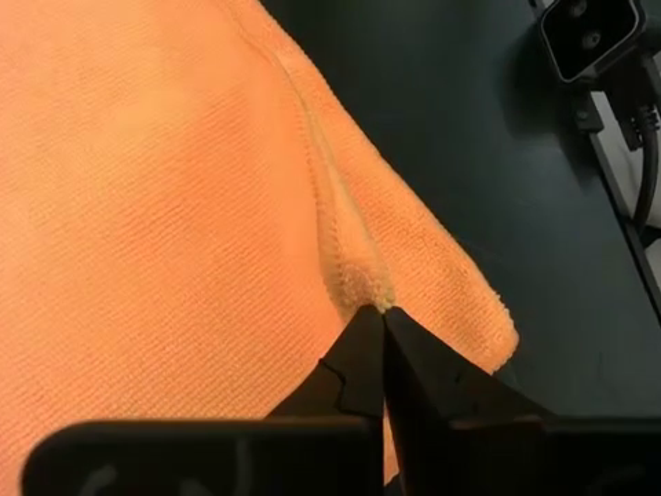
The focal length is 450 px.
foreground pick, pixel <566, 367> vs pixel <493, 93>	Pixel <566, 367>
foreground pick, pixel <533, 131> vs pixel <121, 447>	Pixel <121, 447>
pixel <533, 131> / pixel <649, 196> distance	6.1 cm
sensor-to-pixel <552, 329> distance	18.3 cm
direct distance pixel <620, 37>–pixel <493, 93>	5.6 cm
range to pixel <620, 37>	19.3 cm
